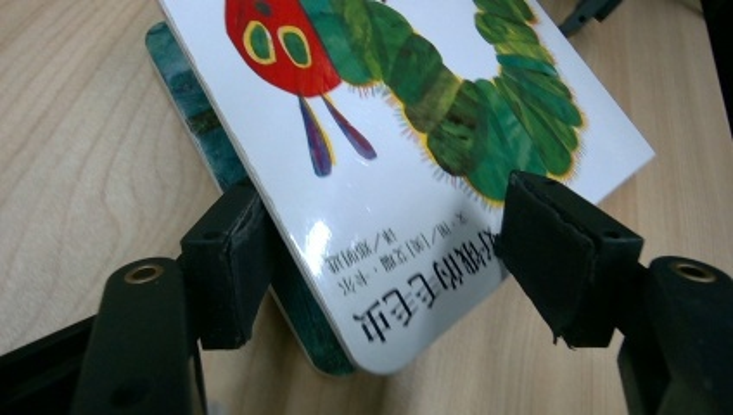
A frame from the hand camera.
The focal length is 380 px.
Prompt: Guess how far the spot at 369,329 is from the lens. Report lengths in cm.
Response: Roughly 8.8 cm.

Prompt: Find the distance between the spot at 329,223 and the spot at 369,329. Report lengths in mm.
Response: Roughly 27 mm.

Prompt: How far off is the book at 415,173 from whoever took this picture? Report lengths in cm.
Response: Roughly 10.0 cm.

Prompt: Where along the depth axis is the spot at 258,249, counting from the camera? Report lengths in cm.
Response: Roughly 8.1 cm.

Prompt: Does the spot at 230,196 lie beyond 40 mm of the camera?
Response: Yes.

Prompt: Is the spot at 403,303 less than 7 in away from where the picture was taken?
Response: Yes.

